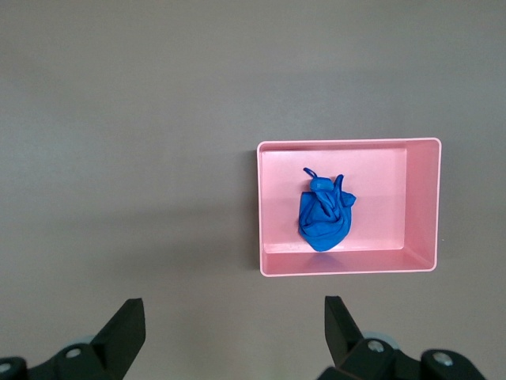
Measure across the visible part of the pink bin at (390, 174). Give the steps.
Physical span ≈ 33.1 cm
Edge pixels: (260, 209), (437, 205)
Apparent span = √((437 − 260)² + (209 − 205)²) = 177 px
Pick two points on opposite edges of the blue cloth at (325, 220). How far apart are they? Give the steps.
Physical span ≈ 15.1 cm
Edge pixels: (322, 251), (330, 179)
Apparent span = √((330 − 322)² + (251 − 179)²) = 72 px
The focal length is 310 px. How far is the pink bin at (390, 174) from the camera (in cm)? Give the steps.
Distance = focal length × physical span / apparent span = 310 × 33.1 / 177 = 58.0 cm
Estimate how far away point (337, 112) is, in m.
0.61
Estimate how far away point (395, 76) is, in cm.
60.7
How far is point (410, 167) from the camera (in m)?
0.61
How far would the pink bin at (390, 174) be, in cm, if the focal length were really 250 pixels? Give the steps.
Distance = focal length × physical span / apparent span = 250 × 33.1 / 177 = 46.8 cm
